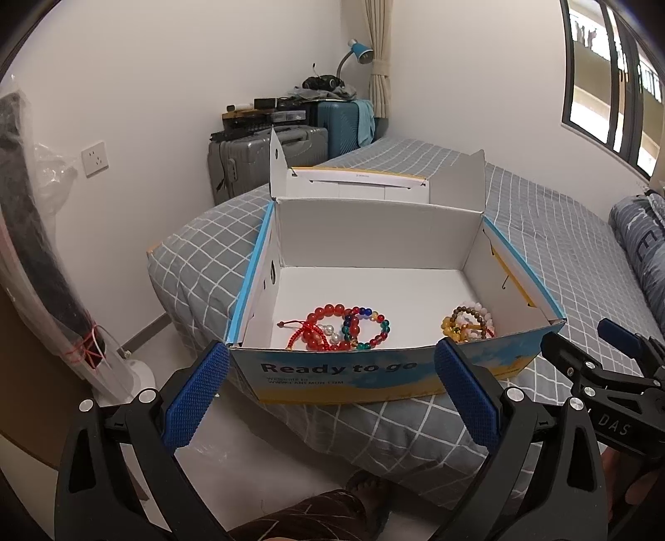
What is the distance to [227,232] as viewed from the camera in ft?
1.59

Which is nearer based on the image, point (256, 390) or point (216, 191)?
point (256, 390)

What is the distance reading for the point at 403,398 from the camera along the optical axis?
25.4 centimetres

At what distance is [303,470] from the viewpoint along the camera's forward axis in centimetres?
59.8

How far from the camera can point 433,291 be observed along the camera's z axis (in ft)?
1.28

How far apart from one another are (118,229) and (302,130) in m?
0.79

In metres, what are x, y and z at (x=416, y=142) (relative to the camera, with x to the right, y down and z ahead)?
(0.465, -0.714, 1.208)

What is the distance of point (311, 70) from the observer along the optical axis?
1012 millimetres

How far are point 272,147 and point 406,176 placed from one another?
36.4 centimetres

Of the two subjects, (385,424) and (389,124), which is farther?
(389,124)

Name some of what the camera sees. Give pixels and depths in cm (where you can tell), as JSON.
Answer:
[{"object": "red cord", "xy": [308, 326]}, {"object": "multicoloured glass bead bracelet", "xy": [370, 327]}, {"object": "open blue-and-yellow cardboard box", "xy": [345, 375], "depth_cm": 20.0}]

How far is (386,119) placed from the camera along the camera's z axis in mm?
1281

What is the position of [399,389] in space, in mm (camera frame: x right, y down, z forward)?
(70, 117, 233)

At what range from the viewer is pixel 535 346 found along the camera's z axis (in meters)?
0.21

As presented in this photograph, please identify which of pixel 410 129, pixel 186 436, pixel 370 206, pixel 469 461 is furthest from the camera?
pixel 410 129

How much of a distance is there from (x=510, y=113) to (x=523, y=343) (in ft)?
4.34

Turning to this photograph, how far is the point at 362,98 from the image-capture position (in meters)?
1.18

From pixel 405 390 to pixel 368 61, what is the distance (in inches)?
58.10
